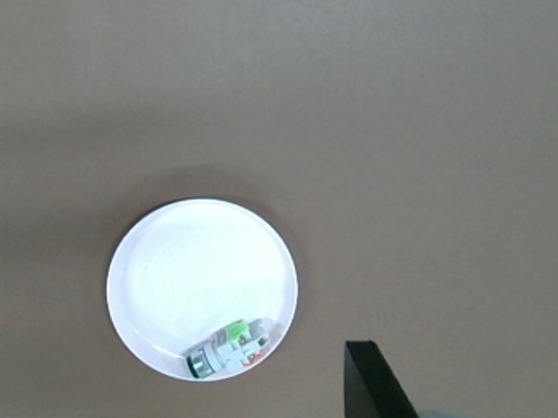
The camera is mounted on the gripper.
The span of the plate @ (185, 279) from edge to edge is 18.1 cm.
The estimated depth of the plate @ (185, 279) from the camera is 60.5 cm.
